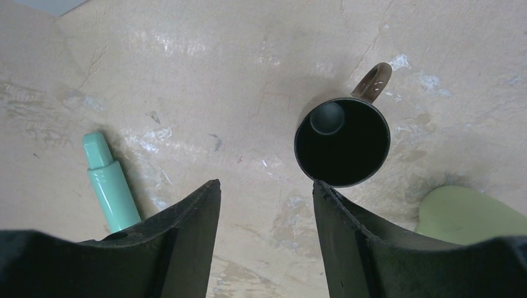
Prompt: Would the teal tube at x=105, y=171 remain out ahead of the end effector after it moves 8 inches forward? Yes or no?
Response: no

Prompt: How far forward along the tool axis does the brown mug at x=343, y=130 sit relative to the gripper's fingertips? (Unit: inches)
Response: 4.5 inches

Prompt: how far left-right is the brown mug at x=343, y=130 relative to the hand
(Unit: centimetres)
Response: 7.5 centimetres right

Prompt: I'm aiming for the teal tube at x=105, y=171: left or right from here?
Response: left

